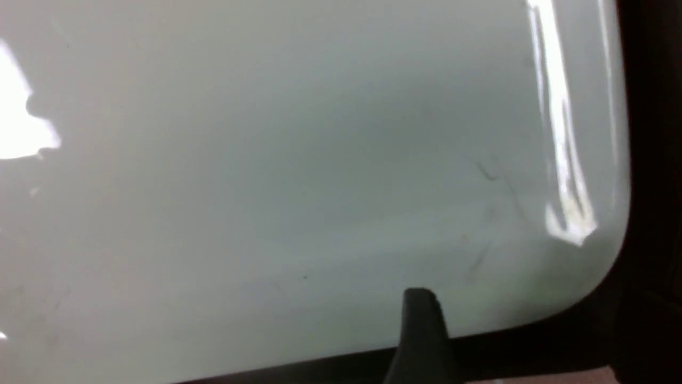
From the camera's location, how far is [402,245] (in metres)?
0.150

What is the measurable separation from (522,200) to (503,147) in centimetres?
1.6

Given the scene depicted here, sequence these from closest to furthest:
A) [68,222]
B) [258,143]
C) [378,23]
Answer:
[378,23]
[258,143]
[68,222]

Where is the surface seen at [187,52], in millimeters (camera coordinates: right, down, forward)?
(-45, -41, 136)

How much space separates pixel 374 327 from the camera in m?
0.153

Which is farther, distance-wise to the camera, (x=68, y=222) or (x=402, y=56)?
(x=68, y=222)

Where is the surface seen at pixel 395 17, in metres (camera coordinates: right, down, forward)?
(0.011, -0.046, 0.122)

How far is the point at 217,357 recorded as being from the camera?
0.559ft

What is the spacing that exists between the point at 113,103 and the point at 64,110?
0.018 m

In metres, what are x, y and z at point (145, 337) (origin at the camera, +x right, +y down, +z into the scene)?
(-0.077, 0.052, 0.183)

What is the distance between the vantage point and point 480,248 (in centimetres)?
14.3

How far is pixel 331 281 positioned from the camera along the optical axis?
161mm

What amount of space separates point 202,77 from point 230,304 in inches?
3.18

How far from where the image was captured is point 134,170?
157 millimetres

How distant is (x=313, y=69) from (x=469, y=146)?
0.157 feet

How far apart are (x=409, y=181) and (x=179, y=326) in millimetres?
103

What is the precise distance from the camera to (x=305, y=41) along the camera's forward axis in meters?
0.129

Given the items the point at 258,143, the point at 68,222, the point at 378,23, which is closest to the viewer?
the point at 378,23

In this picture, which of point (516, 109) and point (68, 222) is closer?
point (516, 109)

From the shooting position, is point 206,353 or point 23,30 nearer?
point 23,30

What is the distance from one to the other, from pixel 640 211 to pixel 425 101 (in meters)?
0.062

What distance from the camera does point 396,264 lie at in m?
0.152

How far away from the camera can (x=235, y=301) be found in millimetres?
173
